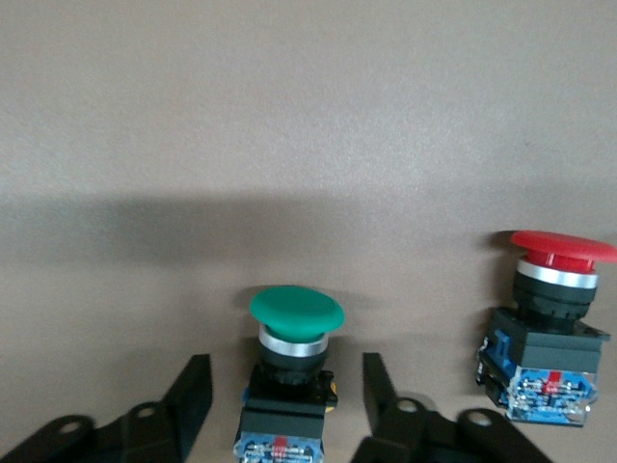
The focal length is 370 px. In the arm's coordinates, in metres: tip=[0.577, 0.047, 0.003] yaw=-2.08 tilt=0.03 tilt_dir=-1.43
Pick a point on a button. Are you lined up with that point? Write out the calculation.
Button: at (294, 367)
Spot straight below the gripper: (286, 368)
Offset right in the image: about 0.004 m
Offset up in the image: about 0.010 m
Image right, in the arm's axes = (cos(yaw), sin(yaw)) = (cos(-2.08), sin(-2.08)) = (-0.487, -0.873)
Image up, in the arm's axes = (-sin(yaw), cos(yaw)) = (0.873, -0.487)
Move = offset right * image right + offset up * image up = 0.004 * (-0.487, -0.873) + 0.010 * (0.873, -0.487) = (0.007, -0.008) m
Target = tip + move = (0.577, 0.047) + (0.007, -0.008) = (0.584, 0.039) m
Length of the move = sqrt(0.007^2 + (-0.008)^2) = 0.011 m
Lined up (within 0.02 m)? 0.011 < 0.02, so yes
